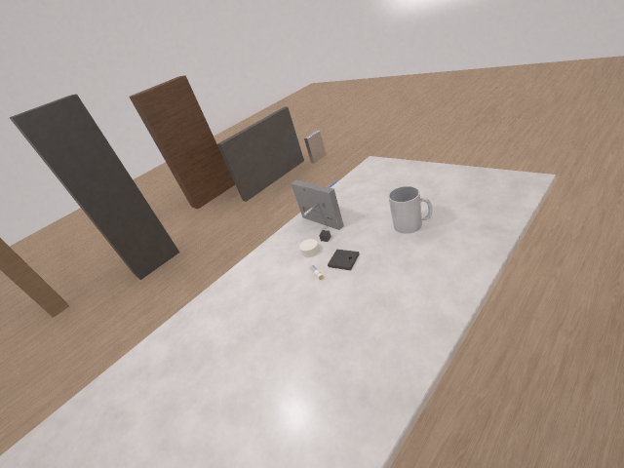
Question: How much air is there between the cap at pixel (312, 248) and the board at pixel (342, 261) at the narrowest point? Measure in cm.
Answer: 5.2

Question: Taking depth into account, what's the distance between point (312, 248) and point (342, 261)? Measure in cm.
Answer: 9.9

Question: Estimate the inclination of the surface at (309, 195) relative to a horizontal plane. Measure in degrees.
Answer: 90

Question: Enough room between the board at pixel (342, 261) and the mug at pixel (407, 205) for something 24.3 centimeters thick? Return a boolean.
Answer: false

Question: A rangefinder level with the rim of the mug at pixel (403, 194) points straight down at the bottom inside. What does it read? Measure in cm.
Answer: 9.3

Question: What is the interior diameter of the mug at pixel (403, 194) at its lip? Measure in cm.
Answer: 7.2

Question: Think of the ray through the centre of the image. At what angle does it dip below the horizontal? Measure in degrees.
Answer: 34

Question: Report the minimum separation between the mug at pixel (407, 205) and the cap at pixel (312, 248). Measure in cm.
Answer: 21.1

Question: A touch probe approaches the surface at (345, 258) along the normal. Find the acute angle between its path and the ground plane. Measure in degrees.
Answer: 89

